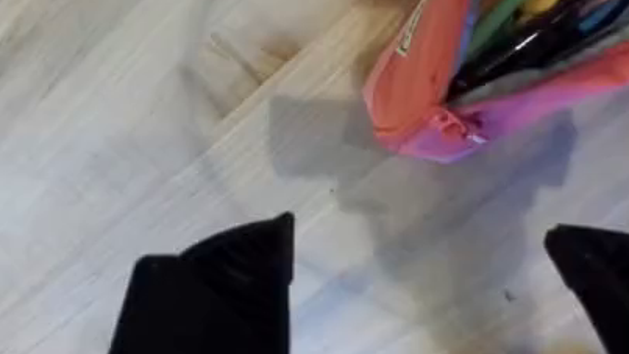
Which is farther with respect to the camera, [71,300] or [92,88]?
[71,300]

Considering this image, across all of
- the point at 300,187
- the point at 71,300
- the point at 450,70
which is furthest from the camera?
the point at 71,300

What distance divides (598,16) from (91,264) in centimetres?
36.8

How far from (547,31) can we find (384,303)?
0.677 ft

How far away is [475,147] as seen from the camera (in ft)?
1.216

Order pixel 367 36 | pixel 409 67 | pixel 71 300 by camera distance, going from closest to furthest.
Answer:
1. pixel 409 67
2. pixel 367 36
3. pixel 71 300

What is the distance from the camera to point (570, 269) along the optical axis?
18.7 centimetres

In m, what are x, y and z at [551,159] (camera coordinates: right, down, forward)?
(0.153, -0.011, 0.375)

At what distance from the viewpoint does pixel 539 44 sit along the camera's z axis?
0.318m

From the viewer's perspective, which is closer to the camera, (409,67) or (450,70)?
(450,70)

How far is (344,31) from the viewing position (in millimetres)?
366

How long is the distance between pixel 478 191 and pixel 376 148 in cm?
7.3

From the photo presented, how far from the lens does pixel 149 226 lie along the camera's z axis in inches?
16.04

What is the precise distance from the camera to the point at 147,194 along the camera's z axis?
1.317 feet

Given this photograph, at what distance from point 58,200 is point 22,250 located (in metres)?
0.053

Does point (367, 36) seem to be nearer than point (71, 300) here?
Yes

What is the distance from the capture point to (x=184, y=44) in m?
0.375

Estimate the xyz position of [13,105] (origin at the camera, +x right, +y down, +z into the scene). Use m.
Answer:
(-0.212, -0.050, 0.395)

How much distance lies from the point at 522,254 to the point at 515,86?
15.0 centimetres

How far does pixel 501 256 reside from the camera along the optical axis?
1.288 ft

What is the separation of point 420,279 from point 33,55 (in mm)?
309

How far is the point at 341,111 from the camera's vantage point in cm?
37.7

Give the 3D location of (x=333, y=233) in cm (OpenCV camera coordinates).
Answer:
(1.3, 3.9, 39.7)
